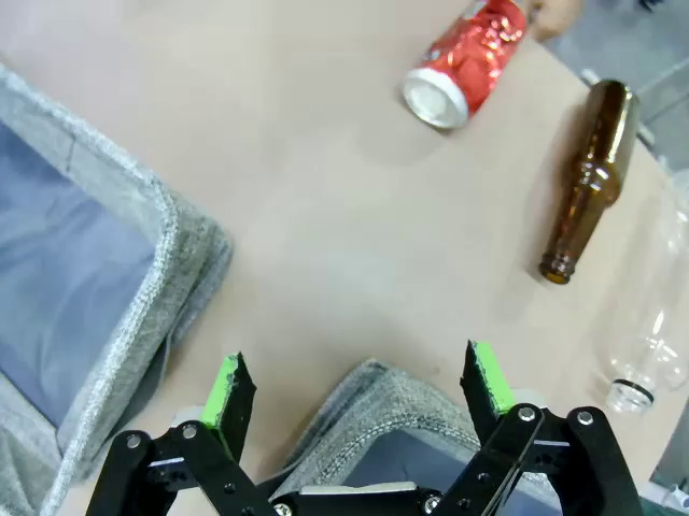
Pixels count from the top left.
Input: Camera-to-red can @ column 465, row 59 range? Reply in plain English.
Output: The red can @ column 465, row 59 appears at a camera distance of 23.0 cm.
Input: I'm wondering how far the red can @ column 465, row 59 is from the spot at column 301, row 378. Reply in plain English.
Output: The spot at column 301, row 378 and the red can @ column 465, row 59 are 23.8 cm apart.
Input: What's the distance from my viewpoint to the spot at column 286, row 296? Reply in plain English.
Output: Along the camera's viewing axis, the spot at column 286, row 296 is 24.7 cm out.
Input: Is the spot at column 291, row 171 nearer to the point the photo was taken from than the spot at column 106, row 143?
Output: No.
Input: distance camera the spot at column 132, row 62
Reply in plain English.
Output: The distance from the camera to the spot at column 132, row 62 is 24.8 cm.
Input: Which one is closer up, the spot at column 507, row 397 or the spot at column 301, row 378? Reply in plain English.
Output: When the spot at column 507, row 397 and the spot at column 301, row 378 are compared by distance to the camera, the closer is the spot at column 507, row 397.
